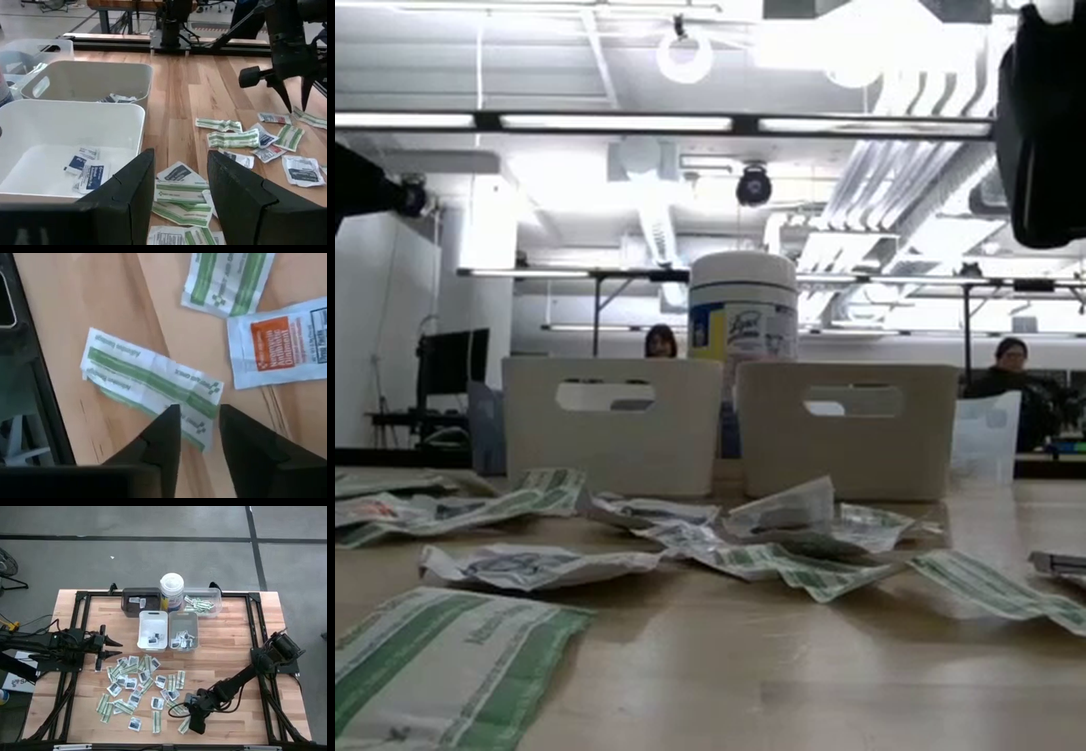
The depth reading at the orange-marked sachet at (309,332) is 88 millimetres.
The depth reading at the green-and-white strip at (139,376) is 129 millimetres.
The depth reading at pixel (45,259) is 158 millimetres.
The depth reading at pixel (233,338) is 103 millimetres.
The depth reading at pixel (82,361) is 151 millimetres.
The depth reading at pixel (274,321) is 93 millimetres.
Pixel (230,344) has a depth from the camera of 104 millimetres.
